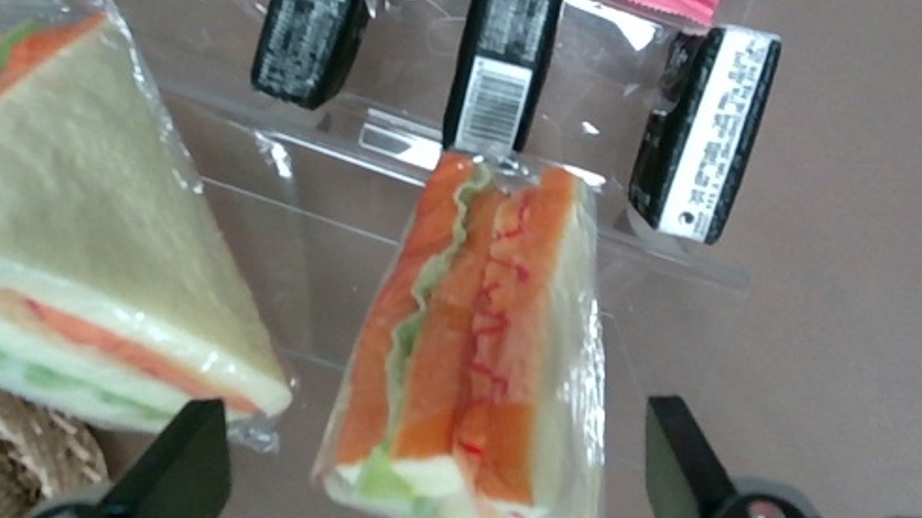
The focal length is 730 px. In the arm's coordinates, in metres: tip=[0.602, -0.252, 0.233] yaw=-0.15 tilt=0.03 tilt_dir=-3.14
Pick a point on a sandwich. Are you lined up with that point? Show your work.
Sandwich: at (472, 363)
Spot straight below the gripper: (443, 405)
Gap right in the picture ~ 0.006 m
Gap up in the picture ~ 0.007 m
Picture right, in the arm's axes = (cos(yaw), sin(yaw)) = (cos(-0.15), sin(-0.15)) = (0.989, -0.149)
Picture up, in the arm's axes = (-sin(yaw), cos(yaw)) = (0.149, 0.989)
Move = gap right * picture right + gap up * picture up = 0.006 * (0.989, -0.149) + 0.007 * (0.149, 0.989) = (0.007, 0.006) m
Target = tip + move = (0.602, -0.252) + (0.007, 0.006) = (0.609, -0.246) m
Length of the move = sqrt(0.007**2 + 0.006**2) = 0.009 m
Lined up (within 0.02 m)? 0.009 < 0.02, so yes
